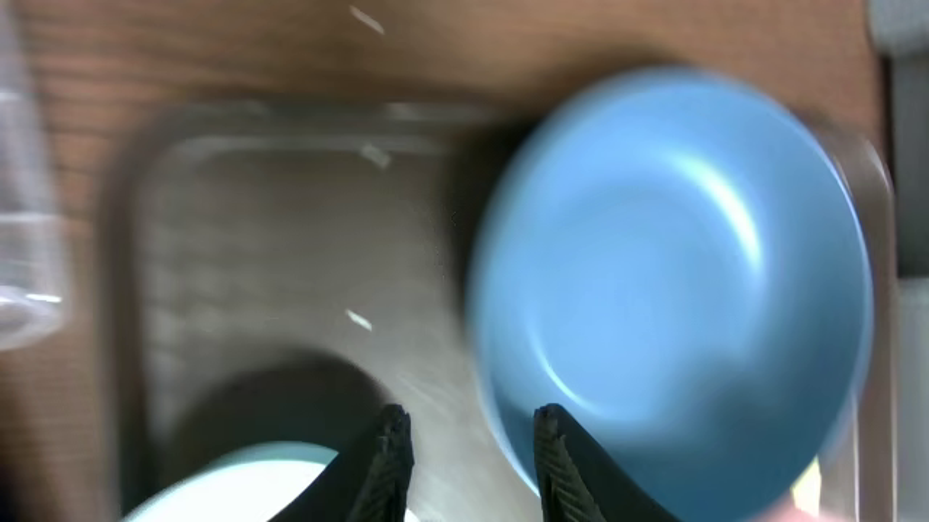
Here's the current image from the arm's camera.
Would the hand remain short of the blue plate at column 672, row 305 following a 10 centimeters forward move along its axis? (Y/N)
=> Y
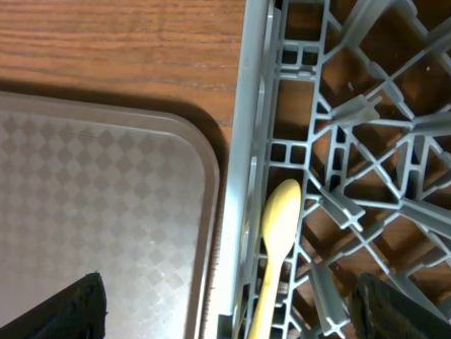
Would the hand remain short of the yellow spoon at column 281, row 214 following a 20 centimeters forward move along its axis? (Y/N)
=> N
